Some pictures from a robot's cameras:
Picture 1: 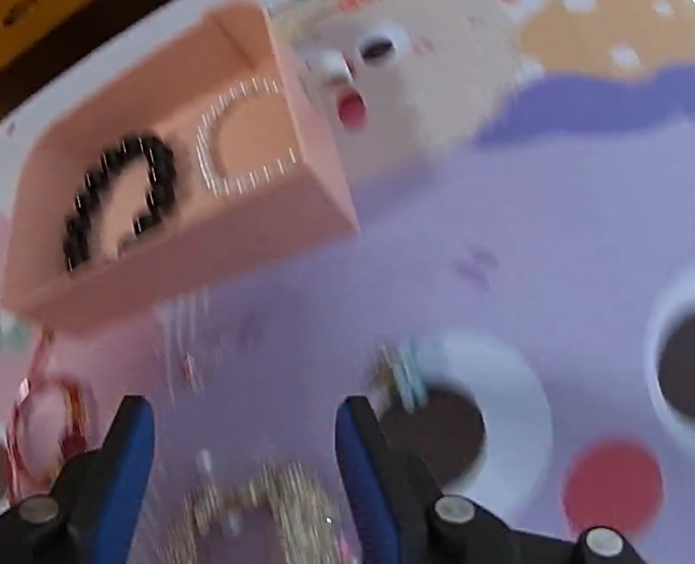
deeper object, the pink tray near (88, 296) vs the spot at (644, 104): The pink tray near (88, 296)
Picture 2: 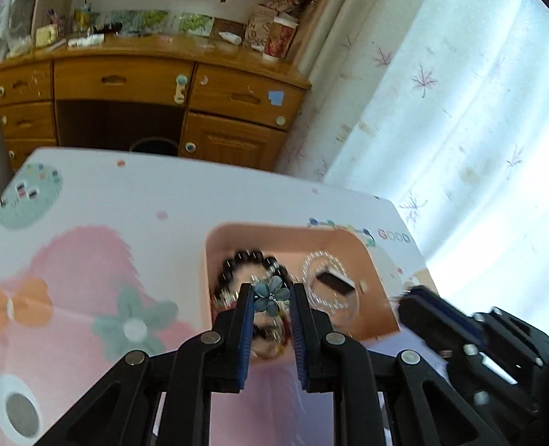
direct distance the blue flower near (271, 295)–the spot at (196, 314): 0.110 meters
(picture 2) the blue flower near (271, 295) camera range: 0.125 meters
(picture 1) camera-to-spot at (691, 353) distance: 0.146 meters
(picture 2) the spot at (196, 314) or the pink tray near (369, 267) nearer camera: The spot at (196, 314)
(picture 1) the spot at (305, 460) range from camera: 0.183 meters
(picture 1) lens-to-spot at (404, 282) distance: 0.197 meters
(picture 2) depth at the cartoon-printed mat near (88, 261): 0.186 meters
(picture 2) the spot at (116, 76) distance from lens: 0.515 meters
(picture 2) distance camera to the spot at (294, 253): 0.283 meters
